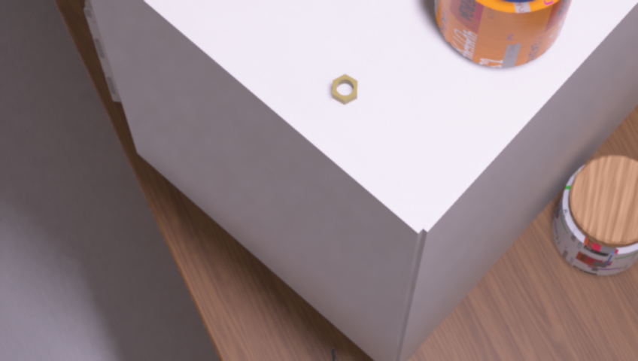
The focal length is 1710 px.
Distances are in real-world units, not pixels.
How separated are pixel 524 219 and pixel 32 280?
872 millimetres

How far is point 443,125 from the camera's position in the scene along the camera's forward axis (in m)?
1.090

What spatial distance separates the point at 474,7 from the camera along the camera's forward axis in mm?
1025

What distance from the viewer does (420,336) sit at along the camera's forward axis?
143.5 centimetres

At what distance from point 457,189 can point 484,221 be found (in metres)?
0.186

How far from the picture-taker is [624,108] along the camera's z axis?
1.491 m

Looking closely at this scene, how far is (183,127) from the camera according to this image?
1.323 metres

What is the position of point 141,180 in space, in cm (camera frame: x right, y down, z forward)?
(-16.0, 0.0, 153.6)

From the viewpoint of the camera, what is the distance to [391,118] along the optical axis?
3.582ft

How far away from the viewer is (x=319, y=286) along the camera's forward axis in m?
1.415

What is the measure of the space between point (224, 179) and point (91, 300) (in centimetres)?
81.4

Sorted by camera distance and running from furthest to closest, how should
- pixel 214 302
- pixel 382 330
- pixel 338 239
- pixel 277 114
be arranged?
pixel 214 302 > pixel 382 330 > pixel 338 239 > pixel 277 114

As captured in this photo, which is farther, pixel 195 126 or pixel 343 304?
pixel 343 304

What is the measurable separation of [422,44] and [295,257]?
0.335 metres

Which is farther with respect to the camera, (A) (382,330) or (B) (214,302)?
(B) (214,302)

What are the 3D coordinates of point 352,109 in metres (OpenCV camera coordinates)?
(0.021, -0.045, 1.094)

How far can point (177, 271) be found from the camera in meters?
2.145
